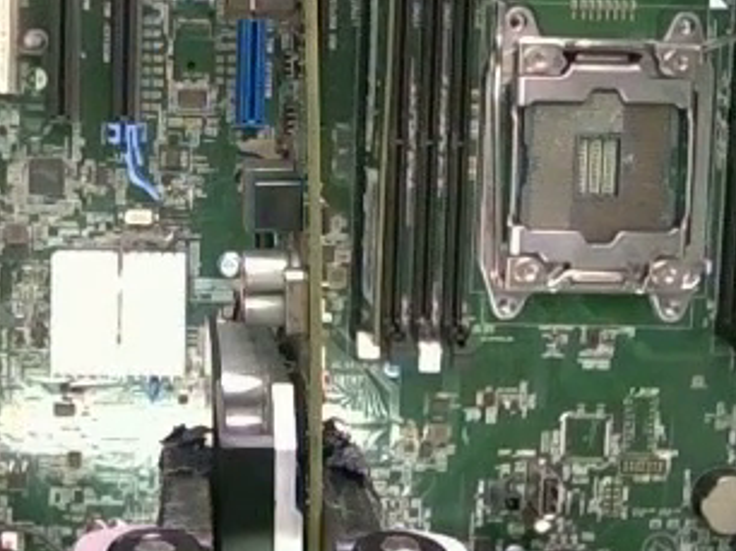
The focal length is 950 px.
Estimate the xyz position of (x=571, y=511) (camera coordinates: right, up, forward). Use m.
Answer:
(0.068, -0.080, 0.348)

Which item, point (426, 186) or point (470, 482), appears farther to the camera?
point (470, 482)

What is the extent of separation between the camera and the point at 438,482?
0.338 m

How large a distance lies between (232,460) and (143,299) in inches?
7.15

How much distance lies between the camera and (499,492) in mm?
342

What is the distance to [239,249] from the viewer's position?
31.3 cm

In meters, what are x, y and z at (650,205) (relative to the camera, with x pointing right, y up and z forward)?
(0.092, 0.024, 0.331)

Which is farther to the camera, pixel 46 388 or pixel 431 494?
pixel 431 494

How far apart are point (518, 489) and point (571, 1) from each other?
0.165m

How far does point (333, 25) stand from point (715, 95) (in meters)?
0.129

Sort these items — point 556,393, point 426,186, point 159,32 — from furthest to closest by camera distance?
point 556,393 → point 426,186 → point 159,32

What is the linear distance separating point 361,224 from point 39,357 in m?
0.116

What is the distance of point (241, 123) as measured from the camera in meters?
0.304

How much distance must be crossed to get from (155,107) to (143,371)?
8.7 centimetres

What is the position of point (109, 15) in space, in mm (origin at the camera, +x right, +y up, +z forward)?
(-83, 84, 294)

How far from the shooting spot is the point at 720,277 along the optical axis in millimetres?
341

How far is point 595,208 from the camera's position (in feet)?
1.076

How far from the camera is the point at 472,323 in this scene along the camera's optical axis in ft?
1.084

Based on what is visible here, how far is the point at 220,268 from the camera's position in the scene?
31.3 cm

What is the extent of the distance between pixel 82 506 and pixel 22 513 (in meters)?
0.021

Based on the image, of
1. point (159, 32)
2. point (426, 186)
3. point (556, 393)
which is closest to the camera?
point (159, 32)

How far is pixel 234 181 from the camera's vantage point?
1.016 ft

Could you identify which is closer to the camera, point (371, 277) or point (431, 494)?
point (371, 277)
